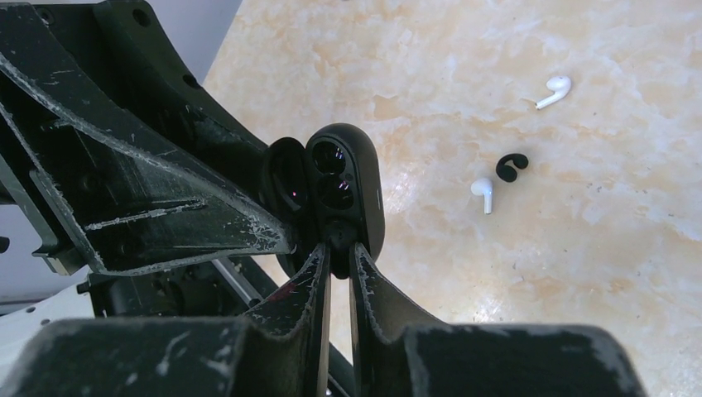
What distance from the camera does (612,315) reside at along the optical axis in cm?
26.3

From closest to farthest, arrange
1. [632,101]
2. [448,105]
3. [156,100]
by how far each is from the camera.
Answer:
[156,100], [632,101], [448,105]

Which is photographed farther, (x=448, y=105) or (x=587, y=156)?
(x=448, y=105)

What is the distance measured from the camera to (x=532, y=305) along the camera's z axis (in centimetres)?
29.1

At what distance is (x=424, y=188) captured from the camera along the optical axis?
0.353m

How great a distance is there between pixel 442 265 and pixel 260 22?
16.75 inches

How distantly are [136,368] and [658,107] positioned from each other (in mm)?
352

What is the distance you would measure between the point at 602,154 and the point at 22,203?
0.358 metres

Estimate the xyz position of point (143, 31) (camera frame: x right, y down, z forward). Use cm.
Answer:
(-8.9, -7.3, 15.2)

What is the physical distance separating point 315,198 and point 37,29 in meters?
0.109

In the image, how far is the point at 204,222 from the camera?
0.458 feet

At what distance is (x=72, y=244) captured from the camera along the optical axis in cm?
14.5

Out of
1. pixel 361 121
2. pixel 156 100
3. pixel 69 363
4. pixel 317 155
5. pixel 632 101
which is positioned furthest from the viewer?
pixel 361 121

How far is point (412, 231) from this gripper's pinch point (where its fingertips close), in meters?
0.215

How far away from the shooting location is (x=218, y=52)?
556mm

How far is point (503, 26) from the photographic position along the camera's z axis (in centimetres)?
33.3

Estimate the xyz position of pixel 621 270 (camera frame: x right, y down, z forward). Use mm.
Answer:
(202, 52, 264)

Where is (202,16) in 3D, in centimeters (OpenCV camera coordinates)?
(-24.1, -29.8, 57.4)

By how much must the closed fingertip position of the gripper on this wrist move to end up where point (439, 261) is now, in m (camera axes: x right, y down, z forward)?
(0.086, 0.037, 0.187)

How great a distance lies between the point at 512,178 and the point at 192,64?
54.2 cm

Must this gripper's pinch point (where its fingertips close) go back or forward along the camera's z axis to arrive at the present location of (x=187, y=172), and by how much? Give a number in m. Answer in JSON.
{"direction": "back", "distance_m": 0.023}

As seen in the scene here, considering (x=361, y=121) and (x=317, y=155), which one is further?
(x=361, y=121)

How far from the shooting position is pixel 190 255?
14.4 centimetres

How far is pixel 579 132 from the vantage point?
290 millimetres

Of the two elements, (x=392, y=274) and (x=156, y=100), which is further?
(x=392, y=274)

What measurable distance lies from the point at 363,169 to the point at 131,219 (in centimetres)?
9.2

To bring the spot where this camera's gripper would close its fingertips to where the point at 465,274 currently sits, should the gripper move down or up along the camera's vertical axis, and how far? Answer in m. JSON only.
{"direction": "down", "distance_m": 0.046}
